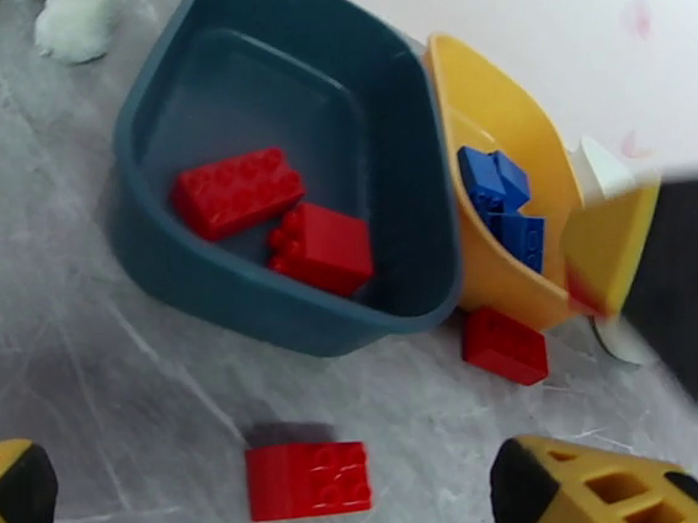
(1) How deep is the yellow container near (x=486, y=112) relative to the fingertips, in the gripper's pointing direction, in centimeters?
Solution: 37.9 centimeters
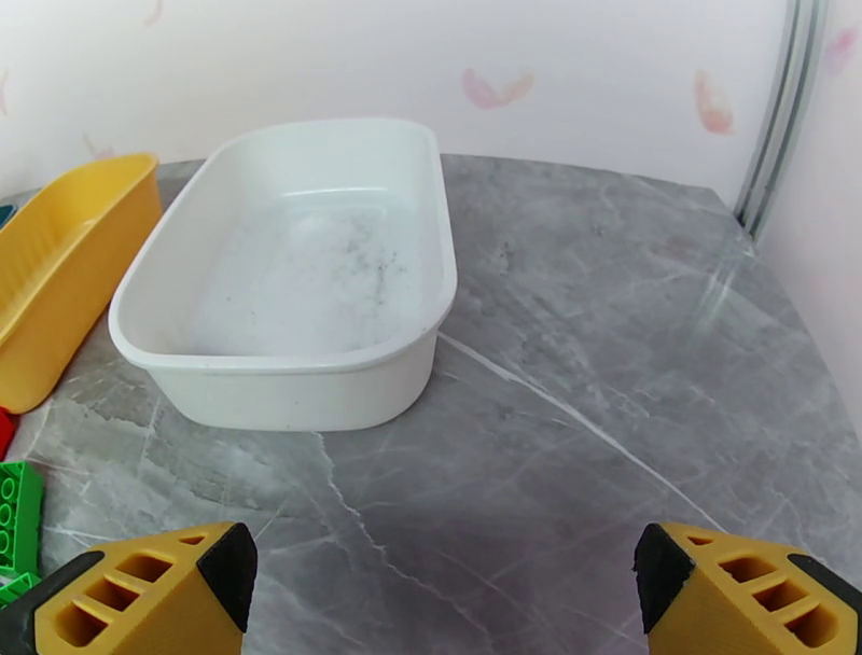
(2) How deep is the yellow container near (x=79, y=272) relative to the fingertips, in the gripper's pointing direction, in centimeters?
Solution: 14.7 centimeters
